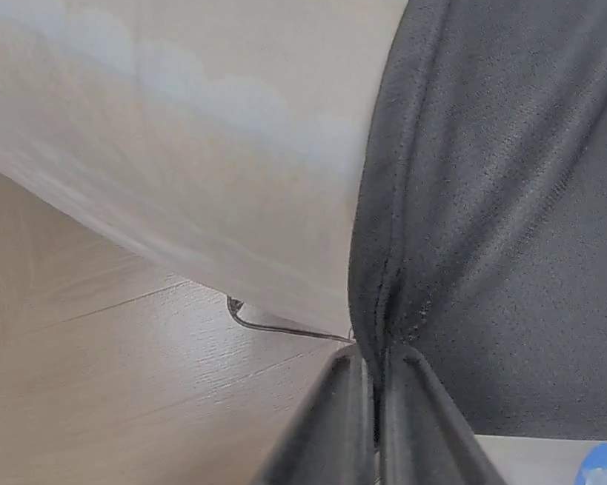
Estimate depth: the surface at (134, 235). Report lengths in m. 0.252 meters
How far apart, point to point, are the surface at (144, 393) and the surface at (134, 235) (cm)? 32.5 centimeters
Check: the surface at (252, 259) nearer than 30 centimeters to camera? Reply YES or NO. YES
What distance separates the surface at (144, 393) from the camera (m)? 0.490 meters
